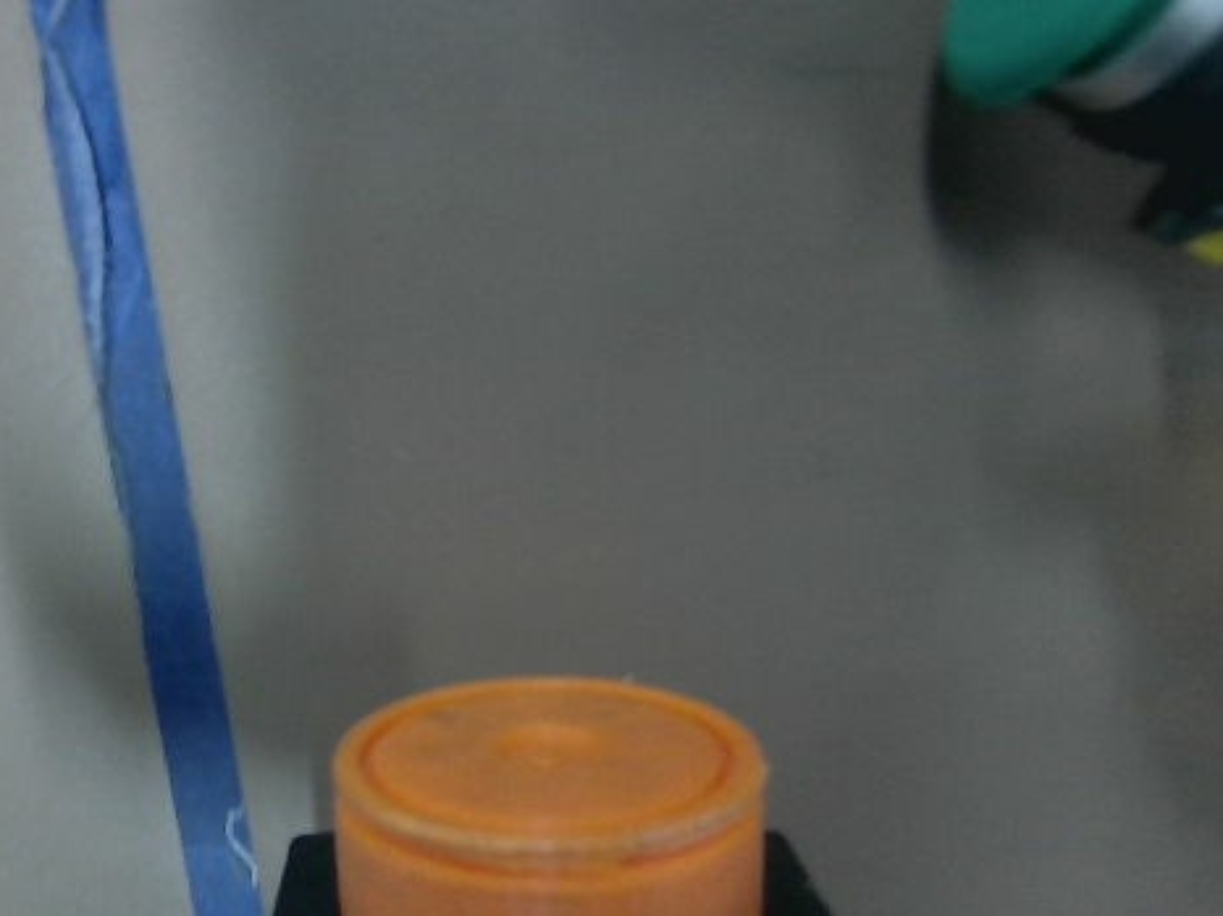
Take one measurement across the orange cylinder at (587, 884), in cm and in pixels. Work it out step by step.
Actual span ≈ 4.4 cm
Edges: (339, 884), (762, 884)
Span in the image = 762 − 339 = 423 px
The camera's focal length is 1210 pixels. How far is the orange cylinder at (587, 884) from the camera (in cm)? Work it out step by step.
Depth = focal length × actual span / span in the image = 1210 × 4.4 / 423 = 12.6 cm
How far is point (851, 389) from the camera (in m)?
0.185
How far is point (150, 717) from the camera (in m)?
0.190
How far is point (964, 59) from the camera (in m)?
0.160
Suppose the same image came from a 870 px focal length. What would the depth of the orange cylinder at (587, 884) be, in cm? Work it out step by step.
Depth = focal length × actual span / span in the image = 870 × 4.4 / 423 = 9.0 cm
